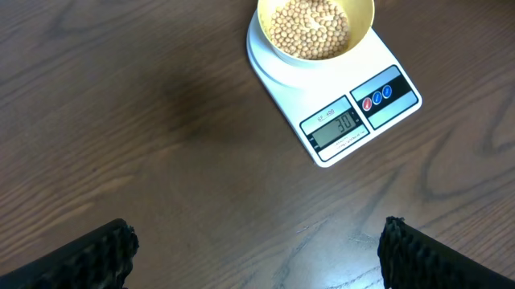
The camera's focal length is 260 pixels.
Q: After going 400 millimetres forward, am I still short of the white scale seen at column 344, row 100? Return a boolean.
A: false
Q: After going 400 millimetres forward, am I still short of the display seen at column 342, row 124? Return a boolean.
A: false
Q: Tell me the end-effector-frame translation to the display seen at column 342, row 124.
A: 98 millimetres to the right; 43 millimetres down; 219 millimetres forward
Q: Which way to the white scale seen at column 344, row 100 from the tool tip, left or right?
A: right
